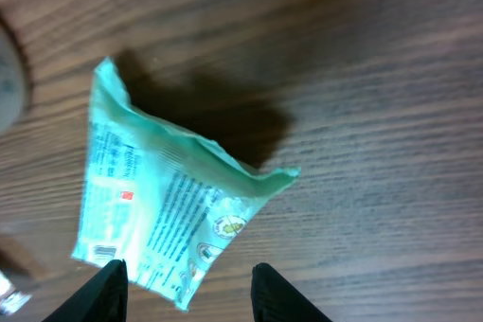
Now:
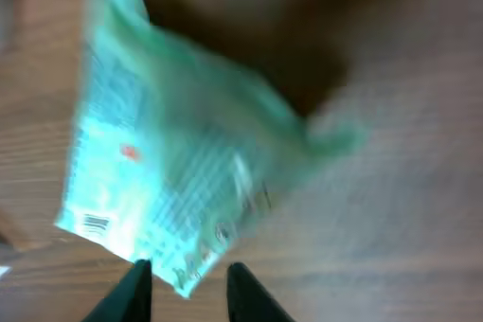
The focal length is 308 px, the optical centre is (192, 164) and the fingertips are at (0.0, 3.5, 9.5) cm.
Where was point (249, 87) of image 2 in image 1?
[210, 149]
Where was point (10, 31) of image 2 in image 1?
[25, 110]
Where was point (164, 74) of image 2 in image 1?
[149, 144]
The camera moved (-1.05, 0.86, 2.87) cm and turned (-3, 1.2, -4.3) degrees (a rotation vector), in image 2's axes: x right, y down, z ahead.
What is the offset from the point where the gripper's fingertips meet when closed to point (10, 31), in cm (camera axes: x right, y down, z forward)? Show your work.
Same point in image 1: (25, 110)
Lens distortion: small
With the camera's turn undone = (25, 110) rotated by (3, -1.2, 4.3) degrees = (20, 80)
Disparity in y = 80 - 31 = 49 px
Pixels from centre = 80 - 164 = -84 px
Depth = (focal length * move down - pixels from centre * move ahead) / disparity = (308 * 0.86 - (-84) * 2.87) / 49 = (264.88 - (-241.08)) / 49 = 505.96 / 49 = 10.3 cm
Right of the camera = (x - centre x) * depth / focal length = (10 - 192) * 10.3 / 308 = -6.1 cm
Down from the camera = (y - centre y) * depth / focal length = (31 - 164) * 10.3 / 308 = -4.4 cm
Offset = (right, down, depth) - fingertips = (-6.1, -4.4, 10.3) - (0.0, 3.5, 9.5) = (-6.1, -7.9, 0.8) cm
Between the fingers? no
